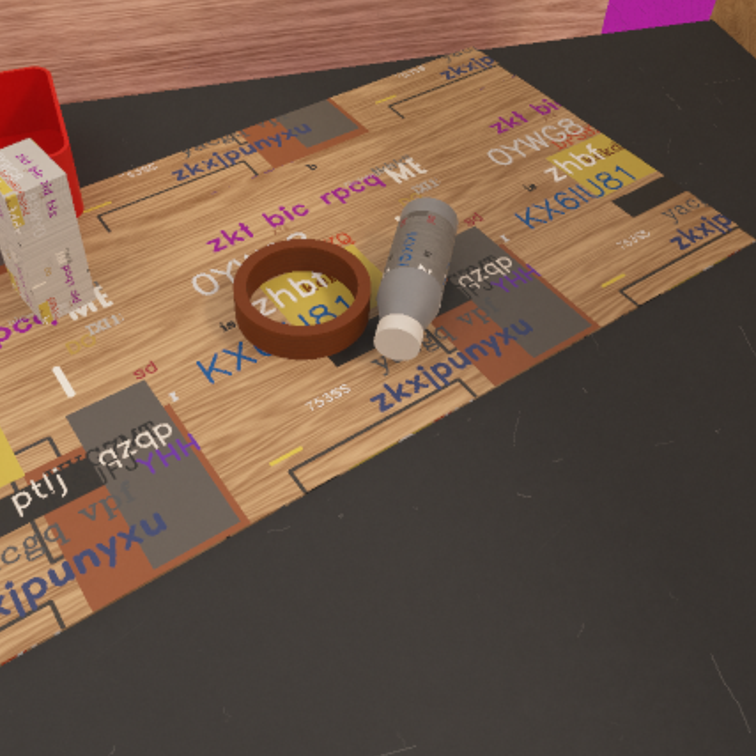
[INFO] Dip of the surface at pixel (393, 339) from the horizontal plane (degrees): 89 degrees
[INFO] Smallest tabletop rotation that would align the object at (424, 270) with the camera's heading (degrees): 8 degrees
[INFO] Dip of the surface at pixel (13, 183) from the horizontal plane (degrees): 1 degree
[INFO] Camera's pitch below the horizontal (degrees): 50 degrees
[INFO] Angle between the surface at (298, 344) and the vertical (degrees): 1 degree
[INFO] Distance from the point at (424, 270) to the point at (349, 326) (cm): 6 centimeters
